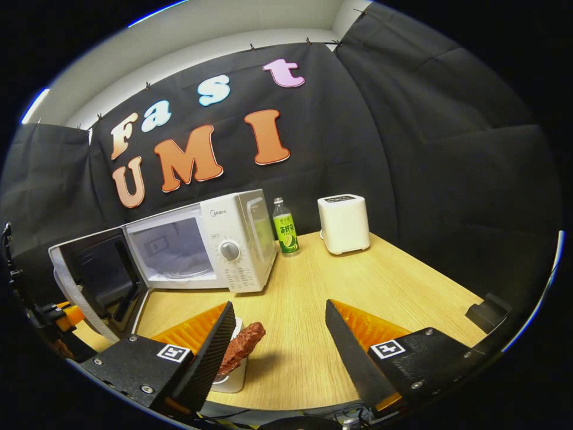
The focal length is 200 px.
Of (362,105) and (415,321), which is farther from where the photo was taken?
(362,105)

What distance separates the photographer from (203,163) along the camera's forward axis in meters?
0.782

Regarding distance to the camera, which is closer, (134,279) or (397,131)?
(134,279)

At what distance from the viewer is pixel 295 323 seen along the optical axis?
0.879 feet

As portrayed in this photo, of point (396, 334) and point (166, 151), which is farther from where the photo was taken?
point (166, 151)

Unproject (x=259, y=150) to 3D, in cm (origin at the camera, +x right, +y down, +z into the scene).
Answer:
(-11.2, -31.8, 77.2)

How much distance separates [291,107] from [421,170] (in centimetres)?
63.7

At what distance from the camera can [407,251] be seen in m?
0.742

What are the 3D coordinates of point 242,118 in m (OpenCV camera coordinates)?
(-0.193, -0.500, 0.744)

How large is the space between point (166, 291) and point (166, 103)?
107.6cm

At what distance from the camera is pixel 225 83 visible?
2.319 ft

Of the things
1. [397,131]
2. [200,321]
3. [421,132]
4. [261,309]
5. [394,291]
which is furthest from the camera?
[397,131]

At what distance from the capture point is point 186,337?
81mm

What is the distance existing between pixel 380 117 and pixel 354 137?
0.624 feet

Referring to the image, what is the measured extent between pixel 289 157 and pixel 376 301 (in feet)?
2.258

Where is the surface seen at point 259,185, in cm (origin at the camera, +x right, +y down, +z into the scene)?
(-11.3, -14.5, 80.3)

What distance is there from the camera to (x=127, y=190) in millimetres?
813

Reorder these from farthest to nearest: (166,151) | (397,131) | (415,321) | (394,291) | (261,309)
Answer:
(166,151) > (397,131) > (261,309) > (394,291) > (415,321)

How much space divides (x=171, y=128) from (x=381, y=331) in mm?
1103

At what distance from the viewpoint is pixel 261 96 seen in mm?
722

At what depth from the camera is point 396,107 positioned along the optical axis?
58.6cm

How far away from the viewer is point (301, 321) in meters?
0.270

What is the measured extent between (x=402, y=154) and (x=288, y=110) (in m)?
0.545
